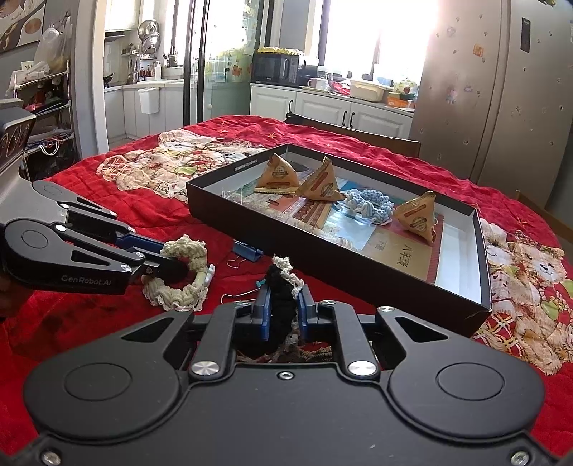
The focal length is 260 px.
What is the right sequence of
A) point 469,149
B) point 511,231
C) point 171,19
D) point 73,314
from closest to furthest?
point 73,314 → point 511,231 → point 469,149 → point 171,19

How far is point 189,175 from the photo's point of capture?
15.75 inches

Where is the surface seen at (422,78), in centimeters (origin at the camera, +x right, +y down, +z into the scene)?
(71.0, -75.9, 109.6)

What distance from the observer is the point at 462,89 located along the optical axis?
995 mm

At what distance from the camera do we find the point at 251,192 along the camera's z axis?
1.145 feet

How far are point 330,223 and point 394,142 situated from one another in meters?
0.597

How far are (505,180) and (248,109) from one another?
6.967ft

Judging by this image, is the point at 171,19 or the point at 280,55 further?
the point at 171,19

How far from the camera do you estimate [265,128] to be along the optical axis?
65.2 cm

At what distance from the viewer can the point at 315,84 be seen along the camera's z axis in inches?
74.31

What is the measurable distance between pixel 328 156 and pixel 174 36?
3872mm

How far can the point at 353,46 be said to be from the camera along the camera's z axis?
6.244ft

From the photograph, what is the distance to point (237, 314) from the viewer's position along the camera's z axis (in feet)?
0.294

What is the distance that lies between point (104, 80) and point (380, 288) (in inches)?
166.91

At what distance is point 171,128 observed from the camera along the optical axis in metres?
2.526

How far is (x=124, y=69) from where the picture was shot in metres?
2.999

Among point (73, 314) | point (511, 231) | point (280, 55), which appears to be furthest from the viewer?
point (280, 55)

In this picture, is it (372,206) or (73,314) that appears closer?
(73,314)

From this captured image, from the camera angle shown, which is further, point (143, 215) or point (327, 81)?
point (327, 81)

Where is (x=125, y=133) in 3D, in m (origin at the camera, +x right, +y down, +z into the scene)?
(-2.296, -1.332, 3.195)

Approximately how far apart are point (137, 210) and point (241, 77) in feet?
7.402

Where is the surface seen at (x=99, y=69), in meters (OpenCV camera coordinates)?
(-1.013, -0.856, 1.005)

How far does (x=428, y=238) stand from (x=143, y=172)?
1.412ft
